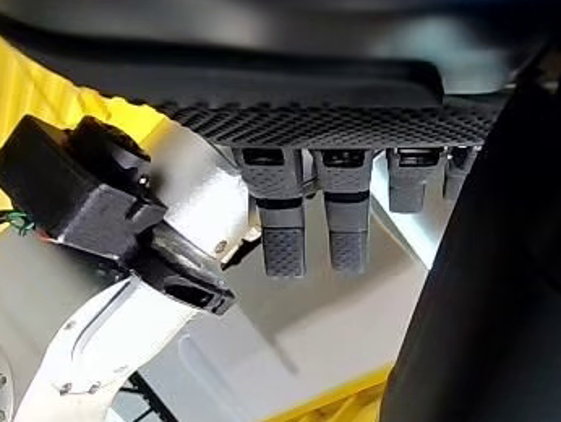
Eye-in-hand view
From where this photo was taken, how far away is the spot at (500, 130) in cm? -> Approximately 5.7 cm.
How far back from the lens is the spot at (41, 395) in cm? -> Approximately 19.8 cm.
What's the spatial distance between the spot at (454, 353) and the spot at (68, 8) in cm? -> Approximately 5.9 cm.
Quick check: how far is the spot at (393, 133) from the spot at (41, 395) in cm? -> Approximately 17.3 cm.
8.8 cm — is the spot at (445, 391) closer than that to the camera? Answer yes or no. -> Yes.
